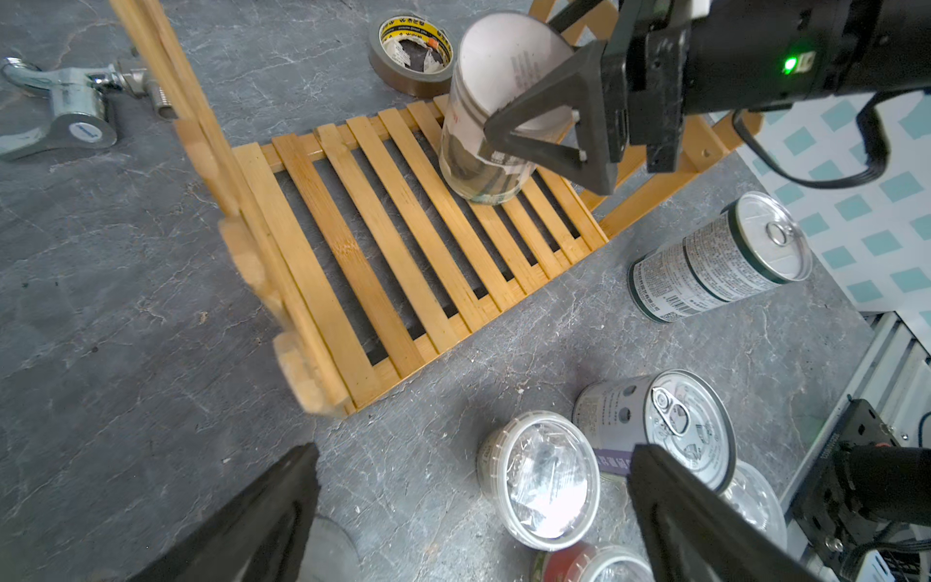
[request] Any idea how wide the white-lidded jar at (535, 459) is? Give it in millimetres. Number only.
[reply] 70
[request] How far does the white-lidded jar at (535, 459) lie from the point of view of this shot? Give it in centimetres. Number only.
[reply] 19.9
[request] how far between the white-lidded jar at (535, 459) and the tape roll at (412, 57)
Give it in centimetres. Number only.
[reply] 38.6
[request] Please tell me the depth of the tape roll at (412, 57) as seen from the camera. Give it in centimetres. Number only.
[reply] 36.0
